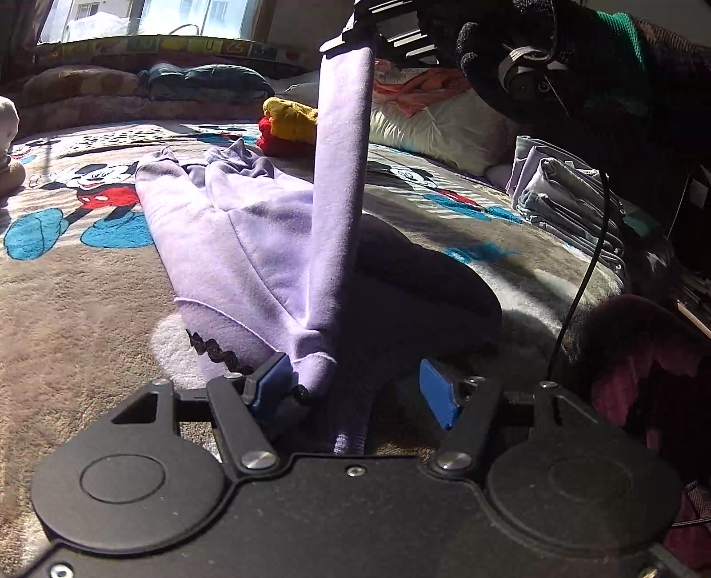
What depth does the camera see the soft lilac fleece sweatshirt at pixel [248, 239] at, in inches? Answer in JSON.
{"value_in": 8.6}
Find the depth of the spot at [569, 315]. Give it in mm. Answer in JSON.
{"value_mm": 296}
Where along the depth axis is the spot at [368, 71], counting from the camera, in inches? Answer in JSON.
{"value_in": 8.9}
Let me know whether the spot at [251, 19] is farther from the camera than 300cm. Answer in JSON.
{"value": false}
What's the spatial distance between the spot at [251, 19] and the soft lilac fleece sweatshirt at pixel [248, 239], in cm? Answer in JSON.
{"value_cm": 193.7}
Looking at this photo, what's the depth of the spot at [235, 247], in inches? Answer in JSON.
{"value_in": 8.4}
